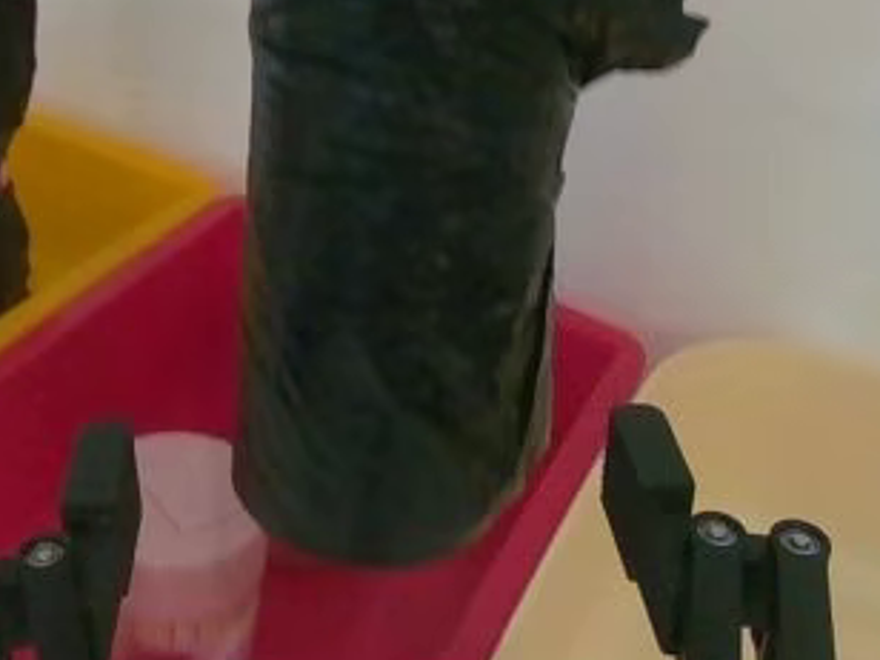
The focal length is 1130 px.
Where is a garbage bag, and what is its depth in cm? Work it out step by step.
Position in the image: (435, 21)
Endpoints: (253, 25), (695, 41)
Span in pixels = √((695 − 253)² + (41 − 25)²) = 442 px
True span ≈ 5.9 cm
Distance = focal length × true span / span in pixels = 1130 × 5.9 / 442 = 15.1 cm
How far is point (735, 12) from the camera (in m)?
0.367
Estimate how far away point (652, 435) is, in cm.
16.4
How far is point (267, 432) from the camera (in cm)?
17.5
